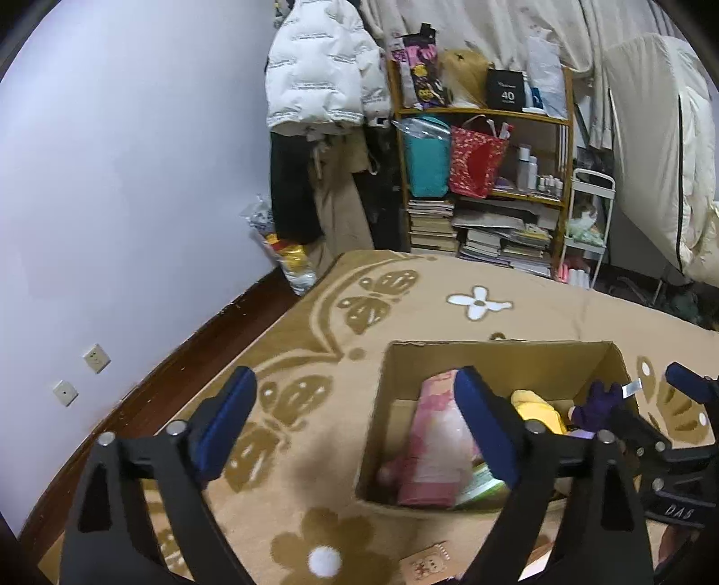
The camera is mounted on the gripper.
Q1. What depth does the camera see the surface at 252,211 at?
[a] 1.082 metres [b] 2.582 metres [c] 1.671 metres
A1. [a]

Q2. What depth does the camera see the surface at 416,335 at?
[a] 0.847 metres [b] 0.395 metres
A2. [b]

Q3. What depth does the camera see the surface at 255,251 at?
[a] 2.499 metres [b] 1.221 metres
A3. [b]

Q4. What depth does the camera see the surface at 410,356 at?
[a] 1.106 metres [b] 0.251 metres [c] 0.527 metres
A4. [b]

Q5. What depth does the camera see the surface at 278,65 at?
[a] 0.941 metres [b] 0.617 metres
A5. [b]

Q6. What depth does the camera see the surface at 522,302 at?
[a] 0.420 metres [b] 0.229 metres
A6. [a]

